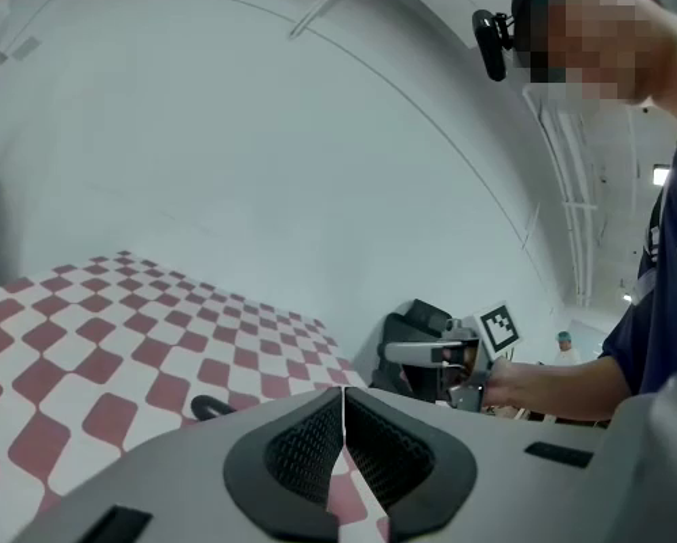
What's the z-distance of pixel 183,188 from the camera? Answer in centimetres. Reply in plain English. The camera sees pixel 183,188 at a depth of 71 cm.
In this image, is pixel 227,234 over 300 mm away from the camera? Yes.
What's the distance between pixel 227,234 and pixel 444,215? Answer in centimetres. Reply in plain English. Pixel 227,234 and pixel 444,215 are 123 cm apart.
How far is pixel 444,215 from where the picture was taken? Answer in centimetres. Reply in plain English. Along the camera's viewing axis, pixel 444,215 is 121 cm out.
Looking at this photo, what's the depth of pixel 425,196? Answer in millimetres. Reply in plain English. The range from the camera to pixel 425,196 is 1129 mm.
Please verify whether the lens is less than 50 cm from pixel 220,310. No.
